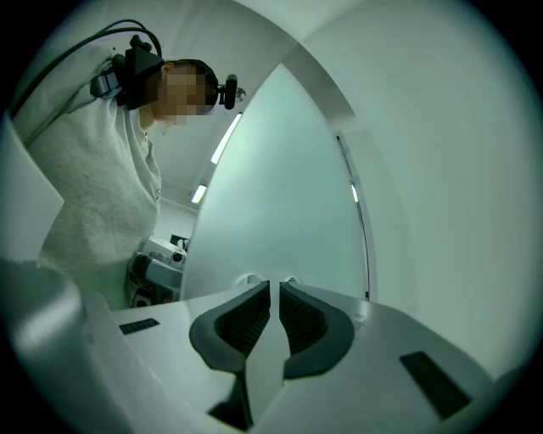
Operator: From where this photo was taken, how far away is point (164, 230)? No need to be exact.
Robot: Point (164, 230) sits about 12 ft away.
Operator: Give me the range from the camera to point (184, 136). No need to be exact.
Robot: The depth is 7 ft.
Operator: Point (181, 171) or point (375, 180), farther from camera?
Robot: Point (181, 171) is further away.
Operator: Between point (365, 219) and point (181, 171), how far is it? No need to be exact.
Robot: Estimated: 14 ft.
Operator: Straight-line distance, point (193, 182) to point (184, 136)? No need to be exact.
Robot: Somewhere around 6 ft.
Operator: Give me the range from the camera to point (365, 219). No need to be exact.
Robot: Its depth is about 2 ft.
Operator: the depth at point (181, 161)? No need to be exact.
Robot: About 9 ft from the camera.
